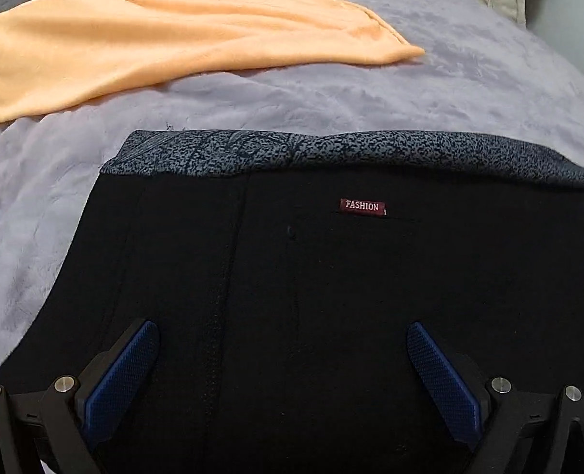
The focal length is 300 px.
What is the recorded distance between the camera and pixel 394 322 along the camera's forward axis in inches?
4.38

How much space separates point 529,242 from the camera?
124 mm

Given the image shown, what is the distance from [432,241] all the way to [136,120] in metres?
0.226

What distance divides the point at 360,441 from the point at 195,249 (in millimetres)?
105

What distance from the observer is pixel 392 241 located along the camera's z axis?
0.412 feet

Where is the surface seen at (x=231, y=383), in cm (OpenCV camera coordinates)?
(-2.3, 5.6, 10.3)

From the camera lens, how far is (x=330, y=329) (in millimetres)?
112

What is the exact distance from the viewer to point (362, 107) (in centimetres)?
20.8

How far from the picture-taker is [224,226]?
5.19 inches

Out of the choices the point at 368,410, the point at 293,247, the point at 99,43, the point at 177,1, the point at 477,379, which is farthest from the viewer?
the point at 177,1

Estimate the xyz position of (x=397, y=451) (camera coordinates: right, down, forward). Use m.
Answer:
(0.041, 0.080, 0.086)

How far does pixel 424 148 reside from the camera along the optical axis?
13.6 centimetres

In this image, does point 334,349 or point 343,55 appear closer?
point 334,349

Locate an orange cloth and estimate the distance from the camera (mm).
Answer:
[158, 52], 240 mm

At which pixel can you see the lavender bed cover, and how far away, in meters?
[496,85], 0.249 meters

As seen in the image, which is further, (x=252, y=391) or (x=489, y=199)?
(x=489, y=199)

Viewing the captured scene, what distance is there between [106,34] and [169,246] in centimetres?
31.1

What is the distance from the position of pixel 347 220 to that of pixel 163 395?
0.107m

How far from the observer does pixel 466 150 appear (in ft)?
0.443
